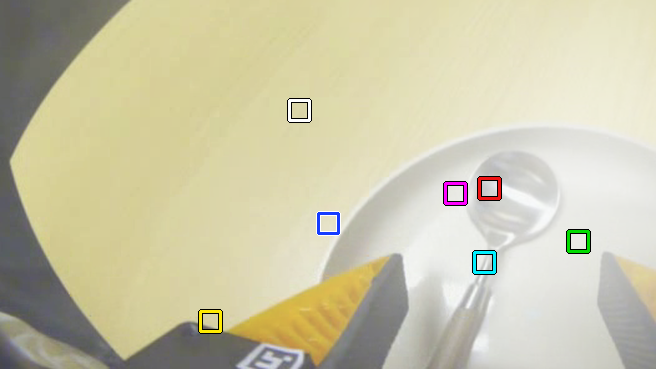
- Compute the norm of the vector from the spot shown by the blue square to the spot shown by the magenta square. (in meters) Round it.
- approx. 0.07 m
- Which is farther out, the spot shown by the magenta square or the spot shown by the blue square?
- the spot shown by the blue square
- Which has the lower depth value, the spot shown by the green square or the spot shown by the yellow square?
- the spot shown by the green square
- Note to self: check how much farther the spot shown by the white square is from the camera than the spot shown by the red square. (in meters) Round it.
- approx. 0.09 m
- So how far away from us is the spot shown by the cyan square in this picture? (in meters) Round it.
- approx. 0.18 m
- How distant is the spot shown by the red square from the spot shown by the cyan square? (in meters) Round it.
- approx. 0.04 m
